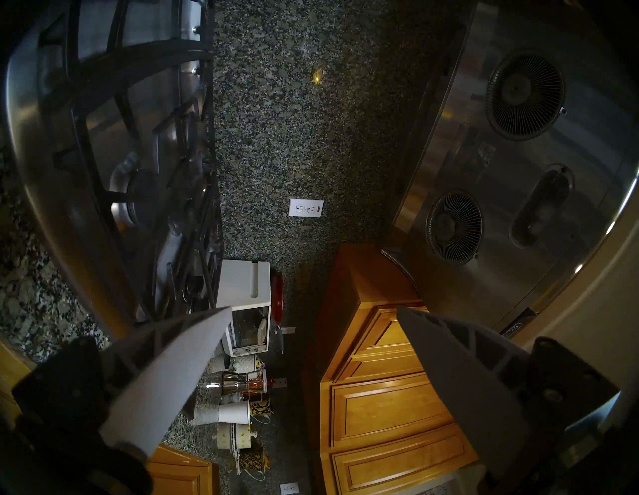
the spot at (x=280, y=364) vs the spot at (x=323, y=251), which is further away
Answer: the spot at (x=280, y=364)
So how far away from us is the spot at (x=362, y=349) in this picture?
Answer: 95.4 centimetres
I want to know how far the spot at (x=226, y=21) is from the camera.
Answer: 44.3 centimetres
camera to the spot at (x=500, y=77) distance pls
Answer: 45.7 centimetres
